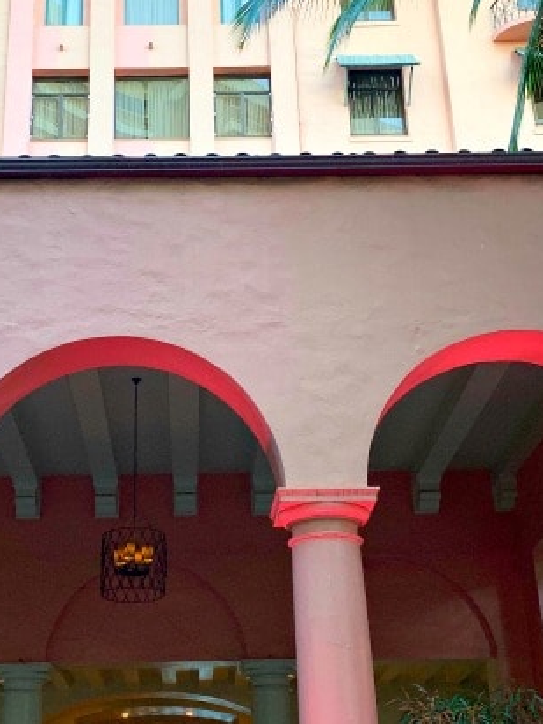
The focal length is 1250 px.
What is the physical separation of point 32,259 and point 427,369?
128 inches

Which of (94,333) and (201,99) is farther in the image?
(201,99)

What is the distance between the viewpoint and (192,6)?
22.9 meters

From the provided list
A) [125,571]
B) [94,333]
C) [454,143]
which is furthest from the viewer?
[454,143]

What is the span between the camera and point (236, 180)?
33.4 feet

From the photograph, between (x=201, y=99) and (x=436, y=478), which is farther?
(x=201, y=99)

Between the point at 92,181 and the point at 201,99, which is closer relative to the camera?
the point at 92,181

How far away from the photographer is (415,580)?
14.8m

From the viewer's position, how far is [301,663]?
894cm

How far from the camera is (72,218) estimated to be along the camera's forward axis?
393 inches

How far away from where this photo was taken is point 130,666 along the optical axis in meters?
14.4

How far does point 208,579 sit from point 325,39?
1187cm

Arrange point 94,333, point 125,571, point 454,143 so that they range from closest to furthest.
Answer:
1. point 94,333
2. point 125,571
3. point 454,143

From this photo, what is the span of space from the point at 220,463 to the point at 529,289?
5.70m

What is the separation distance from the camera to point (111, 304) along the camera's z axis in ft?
31.8

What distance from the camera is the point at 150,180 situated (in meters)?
10.2

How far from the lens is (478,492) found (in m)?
15.1

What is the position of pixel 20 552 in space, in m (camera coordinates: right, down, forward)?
(-2.94, 2.22, 14.49)

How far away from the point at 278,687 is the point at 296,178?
682cm

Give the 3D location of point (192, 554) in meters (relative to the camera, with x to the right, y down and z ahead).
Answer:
(-0.93, 2.24, 14.65)

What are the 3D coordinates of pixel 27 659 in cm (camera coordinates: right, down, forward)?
(-280, 340, 1426)

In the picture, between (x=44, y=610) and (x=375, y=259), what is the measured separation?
21.8 ft

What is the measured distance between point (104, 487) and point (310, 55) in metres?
11.2
